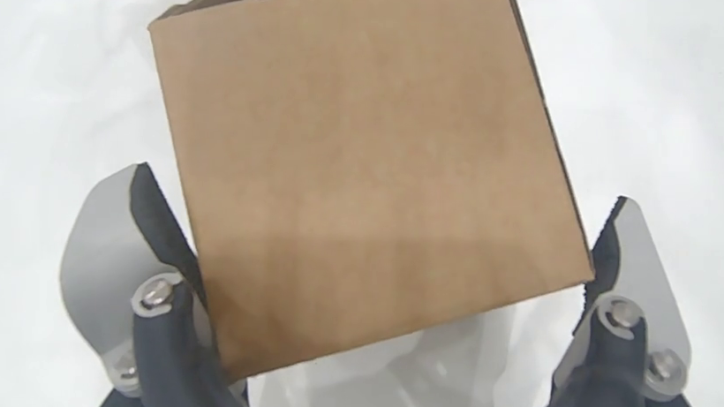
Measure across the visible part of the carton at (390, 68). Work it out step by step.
Physical span ≈ 8.3 cm
Opposite edges: (170, 128), (523, 32)
Span in pixels = sqrt((523 - 170)^2 + (128 - 32)^2) = 366 px
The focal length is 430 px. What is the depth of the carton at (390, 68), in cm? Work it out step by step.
Depth = focal length * physical span / span in pixels = 430 * 8.3 / 366 = 9.8 cm
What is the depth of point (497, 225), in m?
0.09
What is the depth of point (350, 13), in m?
0.10
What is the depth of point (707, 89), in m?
0.20
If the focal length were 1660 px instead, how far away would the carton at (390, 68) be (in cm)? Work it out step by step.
Depth = focal length * physical span / span in pixels = 1660 * 8.3 / 366 = 37.6 cm
